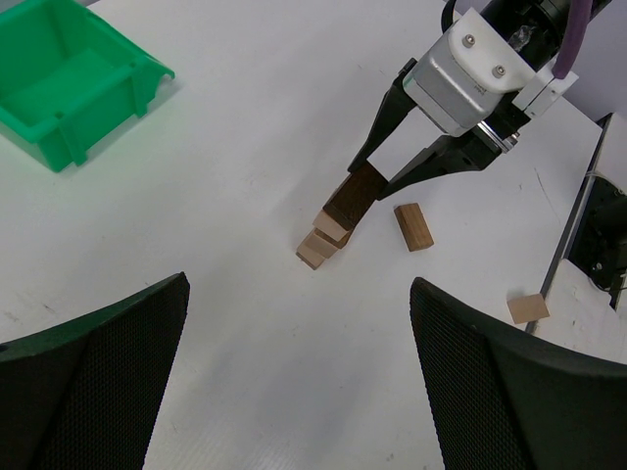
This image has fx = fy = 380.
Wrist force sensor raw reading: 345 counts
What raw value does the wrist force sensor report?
The wrist force sensor reports 345 counts.

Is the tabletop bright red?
No, the tabletop is white or pale grey.

Give me the direct distance from point (x=383, y=390) to the spot at (x=355, y=194).
Straight line: 22.0 cm.

Distance from point (x=91, y=448) to point (x=284, y=416)?
Just about 31.2 cm.

please estimate depth for the spot at (x=355, y=194)
I'd estimate 32.6 cm.

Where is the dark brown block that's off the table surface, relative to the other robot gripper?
It is between the fingers of the other gripper.

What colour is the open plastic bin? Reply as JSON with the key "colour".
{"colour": "green"}

